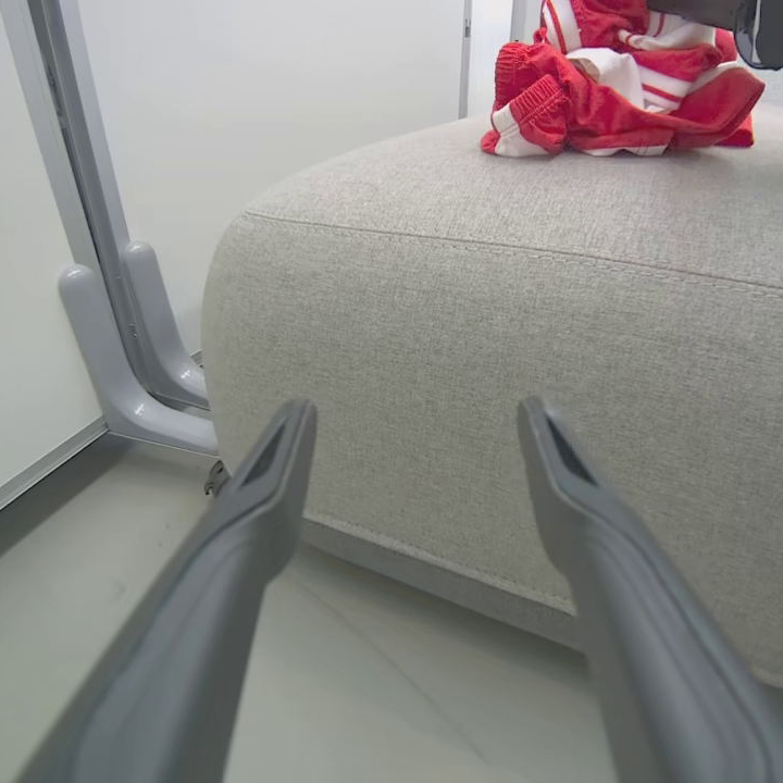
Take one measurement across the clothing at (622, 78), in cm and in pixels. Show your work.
True size ≈ 16.1 cm
Endpoints: (496, 78), (758, 78)
Size in pixels = 758 − 496 = 262 px
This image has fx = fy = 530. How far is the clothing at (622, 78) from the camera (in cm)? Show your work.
Distance from the camera = focal length × true size ÷ size in pixels = 530 × 16.1 ÷ 262 = 32.6 cm
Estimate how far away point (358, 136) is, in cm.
100.3
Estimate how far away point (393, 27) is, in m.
1.036
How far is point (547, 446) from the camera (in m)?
0.093
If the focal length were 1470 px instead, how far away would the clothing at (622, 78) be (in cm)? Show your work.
Distance from the camera = focal length × true size ÷ size in pixels = 1470 × 16.1 ÷ 262 = 90.3 cm
